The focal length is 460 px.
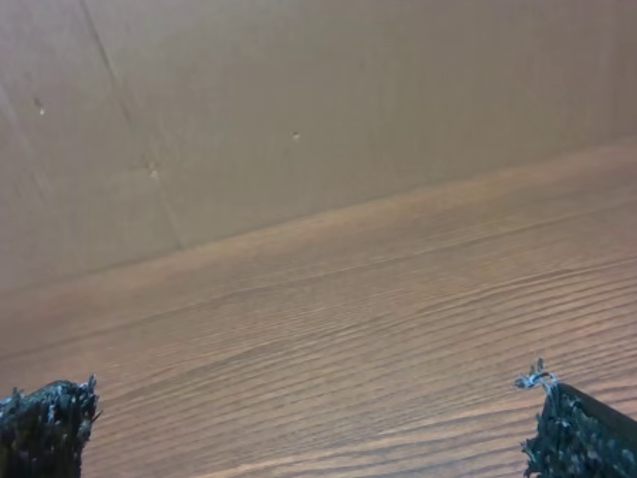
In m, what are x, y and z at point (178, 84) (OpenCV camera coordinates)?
(-0.169, -0.187, 0.554)

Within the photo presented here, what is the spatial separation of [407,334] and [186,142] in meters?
0.38

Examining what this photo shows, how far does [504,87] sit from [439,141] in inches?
4.06

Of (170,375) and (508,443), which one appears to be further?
(170,375)

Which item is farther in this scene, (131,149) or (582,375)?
(131,149)

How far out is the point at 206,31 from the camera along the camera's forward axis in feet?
1.74

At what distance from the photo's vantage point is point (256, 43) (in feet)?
1.77

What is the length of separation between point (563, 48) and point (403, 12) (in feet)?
0.69

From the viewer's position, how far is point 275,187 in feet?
2.02

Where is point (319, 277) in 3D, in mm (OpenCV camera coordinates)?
(2, 40, 485)

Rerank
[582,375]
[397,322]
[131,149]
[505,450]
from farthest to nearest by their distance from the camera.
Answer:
1. [131,149]
2. [397,322]
3. [582,375]
4. [505,450]

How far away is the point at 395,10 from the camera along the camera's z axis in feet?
1.75

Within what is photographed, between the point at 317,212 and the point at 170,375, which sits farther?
the point at 317,212

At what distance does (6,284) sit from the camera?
649 millimetres

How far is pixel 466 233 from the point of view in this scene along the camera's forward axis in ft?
1.62

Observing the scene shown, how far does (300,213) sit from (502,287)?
0.31 metres

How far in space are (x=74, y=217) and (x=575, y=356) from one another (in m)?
0.60

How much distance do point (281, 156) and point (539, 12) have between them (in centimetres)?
35.8

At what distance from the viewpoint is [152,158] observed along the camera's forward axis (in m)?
0.59

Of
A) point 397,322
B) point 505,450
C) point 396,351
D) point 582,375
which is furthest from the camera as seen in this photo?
point 397,322

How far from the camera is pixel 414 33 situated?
54.7 centimetres

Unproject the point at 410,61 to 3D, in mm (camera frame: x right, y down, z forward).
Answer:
(113, -217, 560)

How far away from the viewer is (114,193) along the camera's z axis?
606 mm
